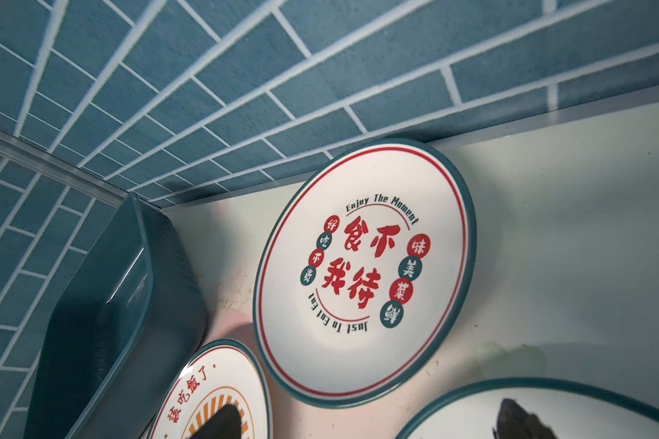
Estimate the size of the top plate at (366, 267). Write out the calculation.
Physical span ≈ 18.8 cm
Edge pixels: (300, 399), (429, 147)
Span in pixels = √((429 - 300)² + (399 - 147)²) = 283 px
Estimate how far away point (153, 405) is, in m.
0.298
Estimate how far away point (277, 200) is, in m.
0.343
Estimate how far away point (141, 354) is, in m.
0.260
